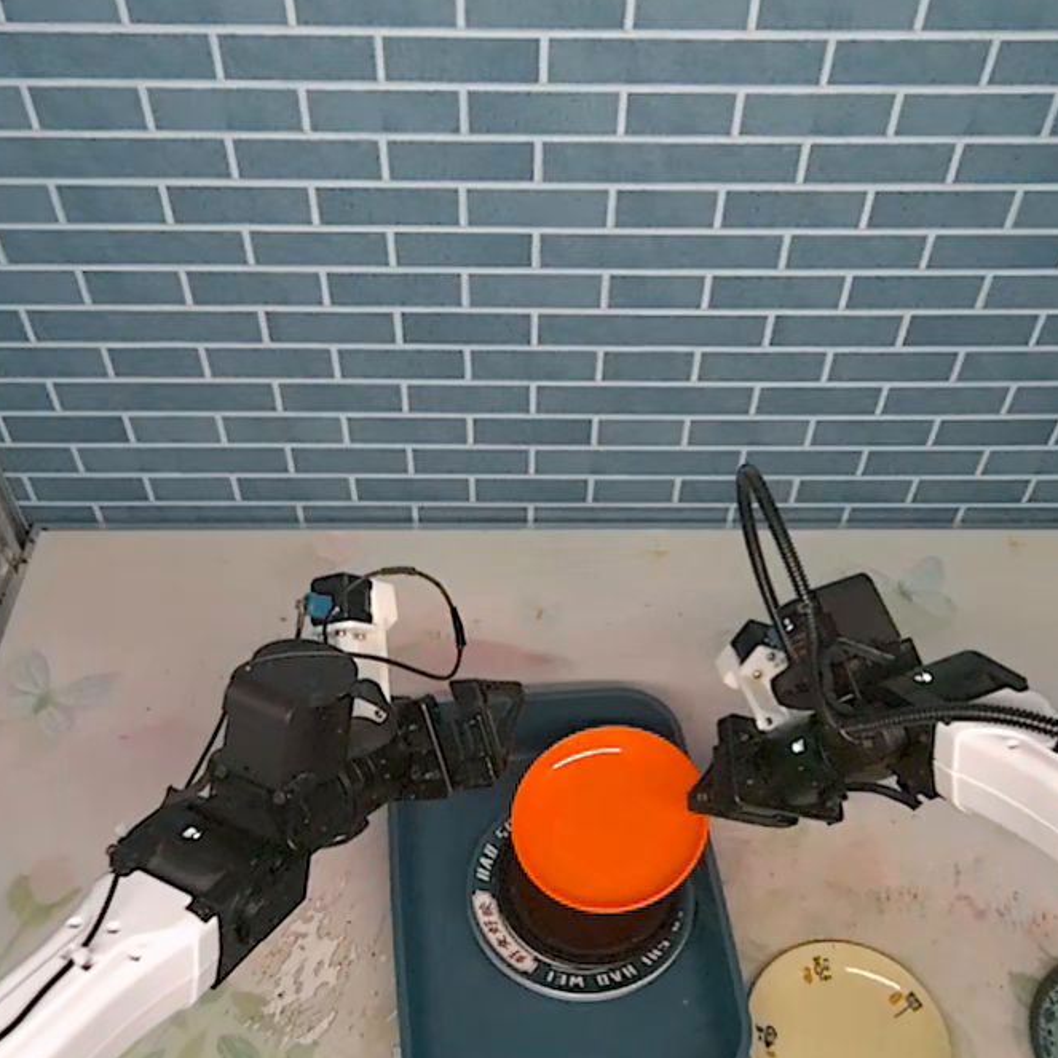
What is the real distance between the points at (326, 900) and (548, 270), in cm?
58.1
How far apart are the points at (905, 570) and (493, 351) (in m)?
0.484
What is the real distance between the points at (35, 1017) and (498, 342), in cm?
78.0
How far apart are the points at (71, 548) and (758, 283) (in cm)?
75.2
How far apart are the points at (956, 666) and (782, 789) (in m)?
0.154
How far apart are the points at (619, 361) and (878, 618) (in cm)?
48.0
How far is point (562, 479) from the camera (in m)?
1.237
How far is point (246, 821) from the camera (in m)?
0.627
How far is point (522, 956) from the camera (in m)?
0.906
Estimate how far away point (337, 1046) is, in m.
0.896
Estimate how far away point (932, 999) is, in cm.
90.5
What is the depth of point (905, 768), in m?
0.673
